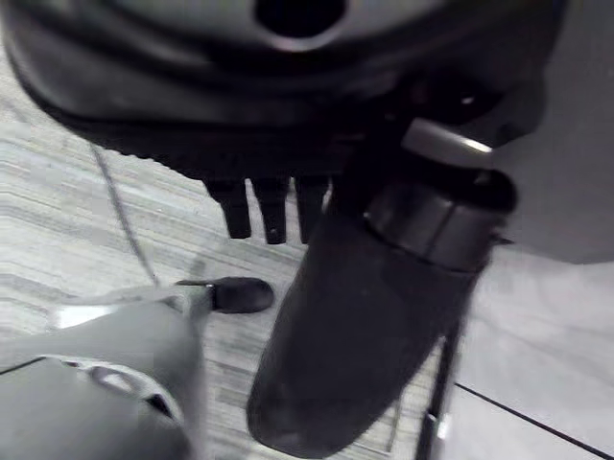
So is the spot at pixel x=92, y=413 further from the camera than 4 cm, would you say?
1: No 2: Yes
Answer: 2
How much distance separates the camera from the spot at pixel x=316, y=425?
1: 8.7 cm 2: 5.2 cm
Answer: 1
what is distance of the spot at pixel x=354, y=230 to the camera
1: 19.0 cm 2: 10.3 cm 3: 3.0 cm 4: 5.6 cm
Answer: 4
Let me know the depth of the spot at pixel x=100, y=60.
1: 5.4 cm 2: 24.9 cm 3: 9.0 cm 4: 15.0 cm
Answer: 1
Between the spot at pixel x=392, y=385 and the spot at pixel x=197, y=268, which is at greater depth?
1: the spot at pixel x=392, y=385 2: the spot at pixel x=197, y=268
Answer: 2
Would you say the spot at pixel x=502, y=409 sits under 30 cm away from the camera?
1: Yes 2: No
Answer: 2
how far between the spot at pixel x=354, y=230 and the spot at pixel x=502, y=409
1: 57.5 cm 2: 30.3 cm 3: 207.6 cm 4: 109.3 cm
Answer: 1
